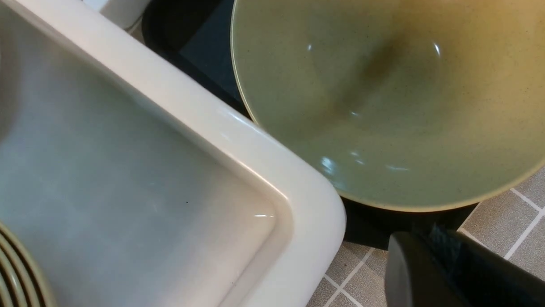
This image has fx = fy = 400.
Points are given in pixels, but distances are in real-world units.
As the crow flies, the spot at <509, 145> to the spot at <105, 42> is 8.8 in.
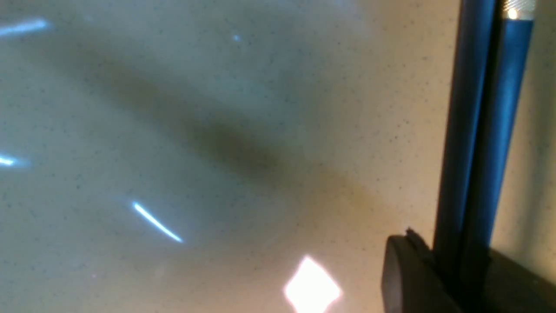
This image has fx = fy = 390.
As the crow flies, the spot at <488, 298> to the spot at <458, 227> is 0.6 in.
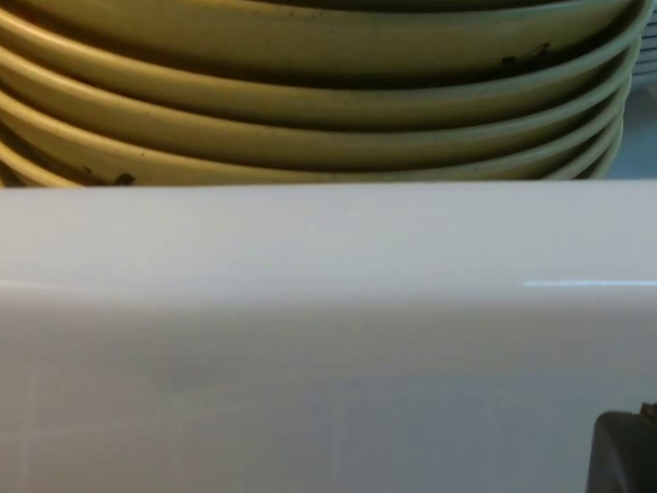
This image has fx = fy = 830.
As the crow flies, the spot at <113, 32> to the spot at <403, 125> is 2.4 in.
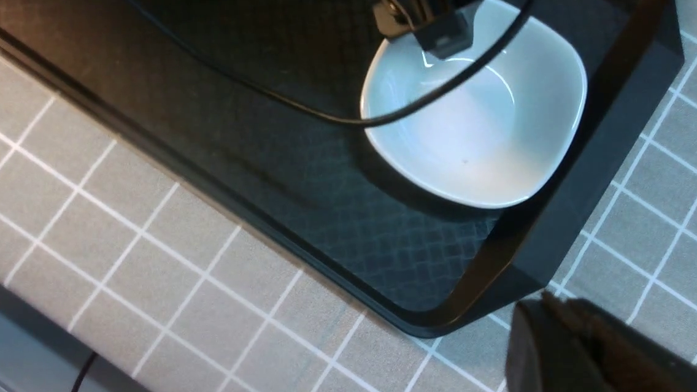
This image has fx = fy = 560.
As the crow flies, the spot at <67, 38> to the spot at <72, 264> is 5.7 in.
